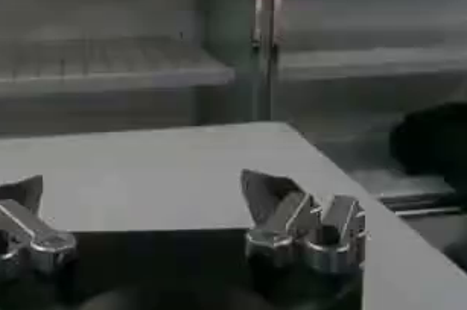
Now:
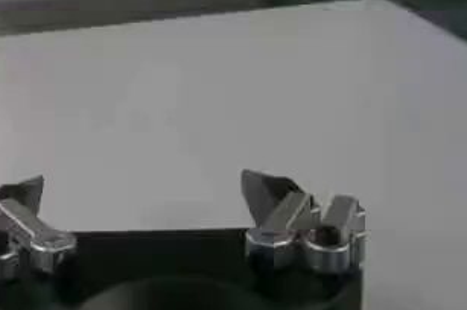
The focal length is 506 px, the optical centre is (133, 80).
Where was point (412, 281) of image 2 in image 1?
out of view
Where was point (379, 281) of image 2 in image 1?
out of view
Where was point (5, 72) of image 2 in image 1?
out of view
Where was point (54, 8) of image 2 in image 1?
out of view
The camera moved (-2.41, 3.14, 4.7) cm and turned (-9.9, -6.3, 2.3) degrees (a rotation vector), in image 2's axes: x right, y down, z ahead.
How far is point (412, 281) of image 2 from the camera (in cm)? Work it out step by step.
Match in image 1: out of view, so can't triangulate
Depth ≈ 24.7 cm
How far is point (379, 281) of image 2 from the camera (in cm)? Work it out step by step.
Match in image 1: out of view, so can't triangulate
Depth ≈ 24.9 cm
